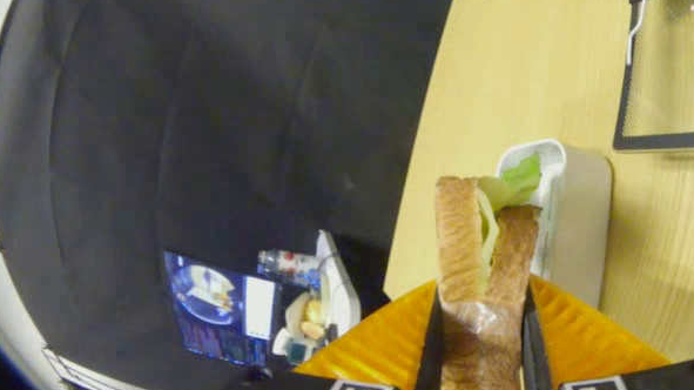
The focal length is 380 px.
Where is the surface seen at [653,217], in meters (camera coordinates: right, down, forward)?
(0.179, 0.023, 0.178)

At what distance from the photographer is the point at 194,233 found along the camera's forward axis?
3.354 ft

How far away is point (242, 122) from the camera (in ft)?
3.109

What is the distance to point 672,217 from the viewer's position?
164 millimetres

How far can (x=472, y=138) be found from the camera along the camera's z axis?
0.444 metres

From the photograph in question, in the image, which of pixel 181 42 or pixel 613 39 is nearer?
pixel 613 39

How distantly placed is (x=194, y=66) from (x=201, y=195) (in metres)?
0.374

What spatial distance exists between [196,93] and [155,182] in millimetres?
298

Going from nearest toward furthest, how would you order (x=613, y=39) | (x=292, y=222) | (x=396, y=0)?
(x=613, y=39), (x=396, y=0), (x=292, y=222)

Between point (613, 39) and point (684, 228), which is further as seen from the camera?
point (613, 39)

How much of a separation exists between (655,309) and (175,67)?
1.071 meters

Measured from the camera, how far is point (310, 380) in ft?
0.259

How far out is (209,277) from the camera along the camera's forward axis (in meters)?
0.977

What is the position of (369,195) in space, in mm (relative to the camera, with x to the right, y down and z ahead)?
(58, 2, 1020)

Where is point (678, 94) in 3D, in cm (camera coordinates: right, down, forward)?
(19.7, -6.6, 16.2)

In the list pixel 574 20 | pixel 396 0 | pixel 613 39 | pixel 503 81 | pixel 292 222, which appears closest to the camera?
pixel 613 39

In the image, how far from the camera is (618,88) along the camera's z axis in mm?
216

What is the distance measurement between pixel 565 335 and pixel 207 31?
1033 mm

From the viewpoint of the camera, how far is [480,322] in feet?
0.370

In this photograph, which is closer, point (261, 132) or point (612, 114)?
point (612, 114)

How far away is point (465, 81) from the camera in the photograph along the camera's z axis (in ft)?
1.599

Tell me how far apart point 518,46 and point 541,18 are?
0.049m

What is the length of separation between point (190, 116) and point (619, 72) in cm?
95.6
